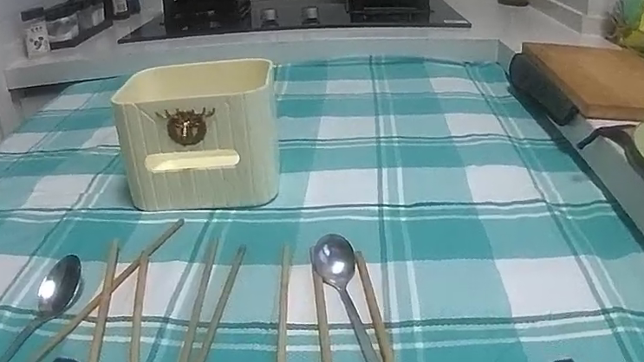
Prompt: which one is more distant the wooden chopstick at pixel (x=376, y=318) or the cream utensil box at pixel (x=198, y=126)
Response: the cream utensil box

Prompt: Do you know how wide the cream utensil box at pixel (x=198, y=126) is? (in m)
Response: 0.161 m

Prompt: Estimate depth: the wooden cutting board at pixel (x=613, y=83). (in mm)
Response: 630 mm

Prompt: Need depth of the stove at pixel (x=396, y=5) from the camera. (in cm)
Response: 114.7 cm

